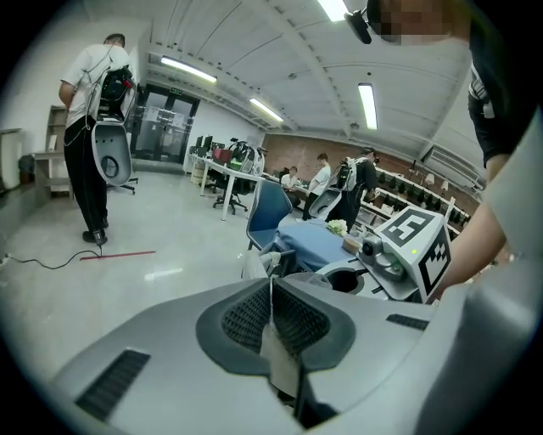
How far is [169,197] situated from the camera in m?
1.988

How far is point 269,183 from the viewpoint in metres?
0.979

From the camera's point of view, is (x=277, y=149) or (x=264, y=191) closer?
(x=264, y=191)

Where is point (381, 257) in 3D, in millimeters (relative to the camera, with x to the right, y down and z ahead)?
(130, 49, 121)

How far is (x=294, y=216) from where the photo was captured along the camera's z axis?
11.424 ft

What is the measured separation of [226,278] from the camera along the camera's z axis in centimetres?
101.4

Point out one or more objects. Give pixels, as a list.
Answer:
- person [89,137]

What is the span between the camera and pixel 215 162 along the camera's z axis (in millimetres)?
2028

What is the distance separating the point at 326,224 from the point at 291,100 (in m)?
3.601

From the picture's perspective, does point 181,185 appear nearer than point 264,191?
No

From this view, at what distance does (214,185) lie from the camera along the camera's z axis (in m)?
3.275

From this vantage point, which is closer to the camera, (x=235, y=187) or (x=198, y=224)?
(x=198, y=224)

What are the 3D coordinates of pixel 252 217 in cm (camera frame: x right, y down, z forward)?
(-13.3, 1.3, 88.6)

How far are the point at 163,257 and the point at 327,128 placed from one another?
5016 mm

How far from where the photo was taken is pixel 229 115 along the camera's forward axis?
3.939m

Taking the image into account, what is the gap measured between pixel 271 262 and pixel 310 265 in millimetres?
180

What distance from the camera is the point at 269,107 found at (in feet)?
10.233

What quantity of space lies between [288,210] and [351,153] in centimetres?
354.7
